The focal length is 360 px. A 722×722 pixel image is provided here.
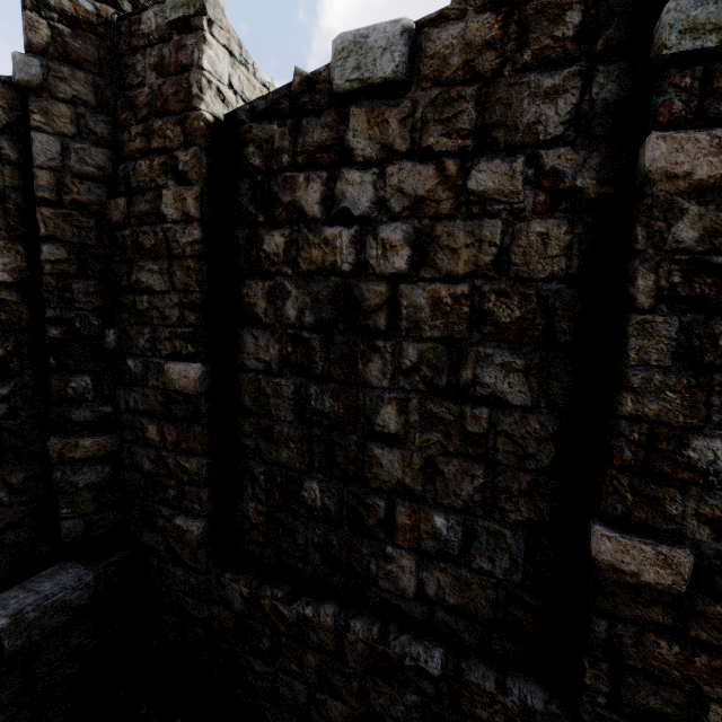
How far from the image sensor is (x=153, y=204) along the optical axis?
3.56 m

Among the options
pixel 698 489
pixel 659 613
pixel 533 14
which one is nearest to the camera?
pixel 698 489

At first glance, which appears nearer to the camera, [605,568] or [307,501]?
[605,568]

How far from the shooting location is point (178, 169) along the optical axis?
134 inches

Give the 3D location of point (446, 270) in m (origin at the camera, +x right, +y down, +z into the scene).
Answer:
(0.67, -0.72, 2.85)

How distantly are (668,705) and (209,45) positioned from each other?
20.1 ft

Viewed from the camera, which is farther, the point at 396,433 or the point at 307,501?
the point at 307,501

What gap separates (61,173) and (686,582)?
5964mm

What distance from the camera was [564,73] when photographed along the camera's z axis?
2447mm

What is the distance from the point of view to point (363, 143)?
301 cm

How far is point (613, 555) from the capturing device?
88.7 inches

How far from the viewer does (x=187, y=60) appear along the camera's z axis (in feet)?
10.8

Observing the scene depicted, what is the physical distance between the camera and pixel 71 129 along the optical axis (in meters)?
3.54

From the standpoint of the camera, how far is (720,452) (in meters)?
2.06

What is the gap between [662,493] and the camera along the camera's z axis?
7.16 ft

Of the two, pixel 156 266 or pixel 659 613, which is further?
pixel 156 266

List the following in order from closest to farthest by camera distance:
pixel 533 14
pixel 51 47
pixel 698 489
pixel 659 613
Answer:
pixel 698 489
pixel 659 613
pixel 533 14
pixel 51 47

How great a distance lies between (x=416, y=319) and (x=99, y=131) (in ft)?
12.3

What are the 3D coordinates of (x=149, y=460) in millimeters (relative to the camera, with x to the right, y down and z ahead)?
(-2343, 1106, 3998)

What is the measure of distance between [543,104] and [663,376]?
1.98 m

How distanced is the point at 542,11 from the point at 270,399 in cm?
370

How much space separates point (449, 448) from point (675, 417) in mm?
1466

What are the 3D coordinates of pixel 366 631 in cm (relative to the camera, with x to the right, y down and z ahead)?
(5, 244, 327)
